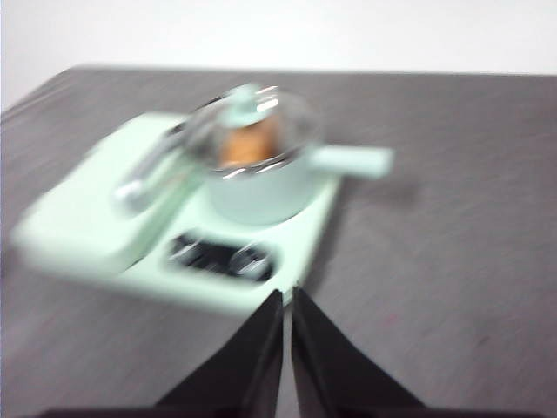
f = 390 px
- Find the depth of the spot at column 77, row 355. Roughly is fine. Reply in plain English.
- The estimated depth of the spot at column 77, row 355 from the camera is 44 cm.
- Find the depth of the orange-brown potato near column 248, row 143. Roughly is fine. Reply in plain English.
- The estimated depth of the orange-brown potato near column 248, row 143 from the camera is 44 cm.
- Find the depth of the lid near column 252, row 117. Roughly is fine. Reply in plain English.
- The estimated depth of the lid near column 252, row 117 from the camera is 43 cm.
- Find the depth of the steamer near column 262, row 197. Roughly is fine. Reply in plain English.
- The estimated depth of the steamer near column 262, row 197 from the camera is 43 cm.
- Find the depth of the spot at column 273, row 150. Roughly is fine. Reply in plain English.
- The estimated depth of the spot at column 273, row 150 from the camera is 44 cm.
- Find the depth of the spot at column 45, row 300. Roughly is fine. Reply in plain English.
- The estimated depth of the spot at column 45, row 300 from the camera is 50 cm.
